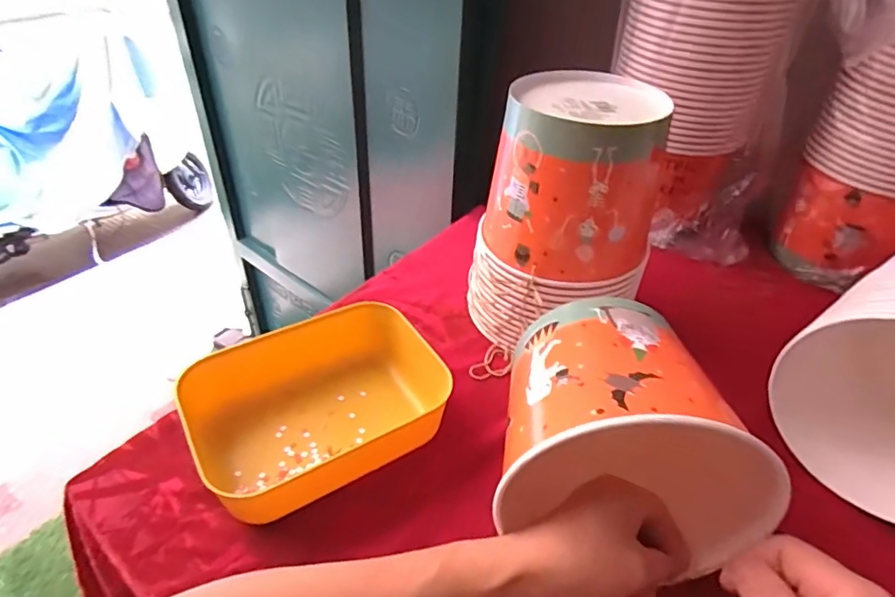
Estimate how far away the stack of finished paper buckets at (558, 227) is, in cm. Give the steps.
Edge pixels: (565, 70), (512, 351)
Real size ~ 26.3 cm
Size in pixels = sqrt((565 - 512)**2 + (351 - 70)**2) = 286 px
Focal length ~ 520 px
Distance = focal length * real size / size in pixels = 520 * 26.3 / 286 = 47.8 cm
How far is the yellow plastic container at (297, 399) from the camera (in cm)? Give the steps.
Edge pixels: (196, 470), (435, 352)
Real size ~ 22.0 cm
Size in pixels = sqrt((435 - 196)**2 + (470 - 352)**2) = 267 px
Distance = focal length * real size / size in pixels = 520 * 22.0 / 267 = 42.8 cm
